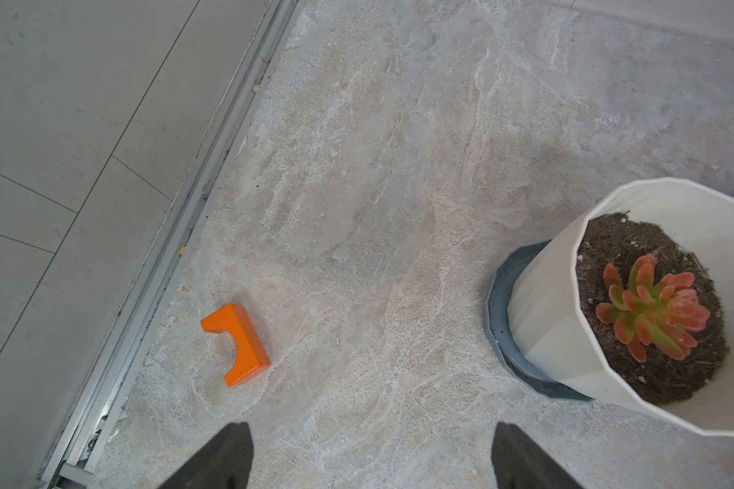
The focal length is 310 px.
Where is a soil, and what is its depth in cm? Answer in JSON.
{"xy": [666, 380], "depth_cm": 20.3}
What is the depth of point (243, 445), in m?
0.088
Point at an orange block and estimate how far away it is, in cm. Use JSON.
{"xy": [230, 319], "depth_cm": 26.5}
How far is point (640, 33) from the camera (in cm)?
38.9
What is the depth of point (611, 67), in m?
0.375
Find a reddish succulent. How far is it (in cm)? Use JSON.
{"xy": [653, 313], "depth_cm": 19.8}
